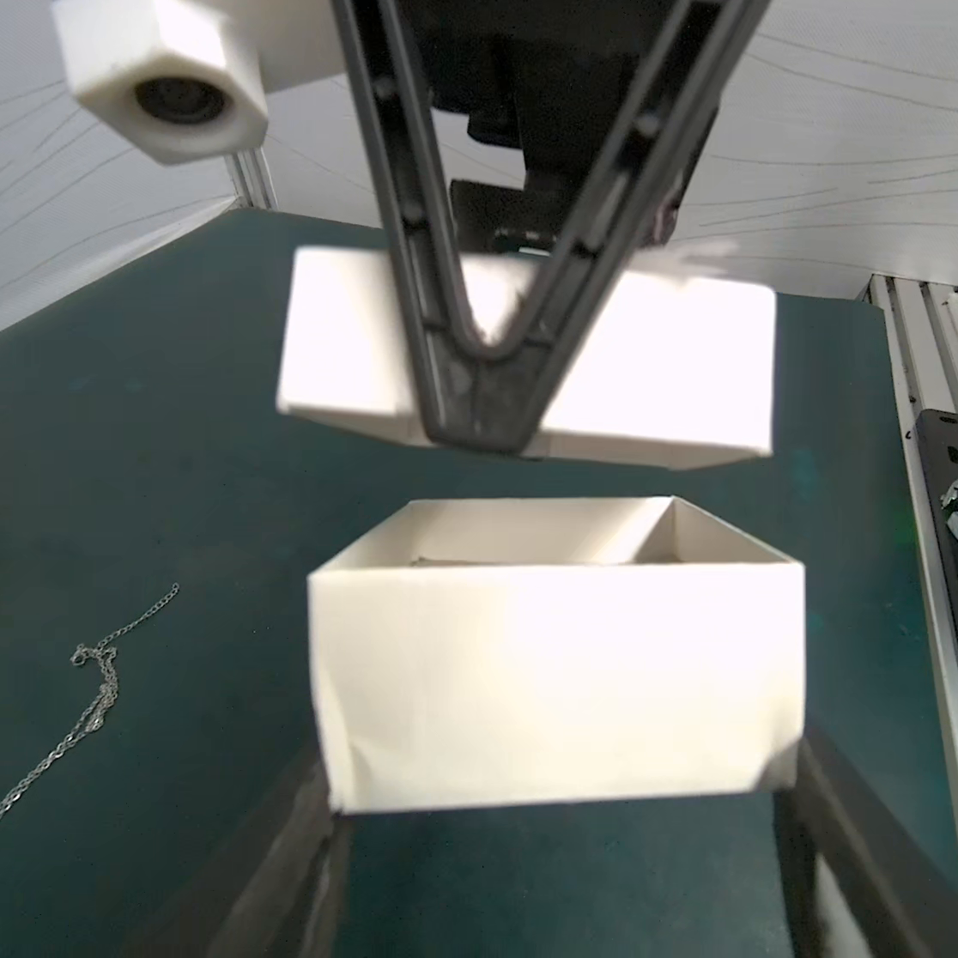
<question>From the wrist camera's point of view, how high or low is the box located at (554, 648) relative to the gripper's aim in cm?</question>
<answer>up: 3.1 centimetres</answer>
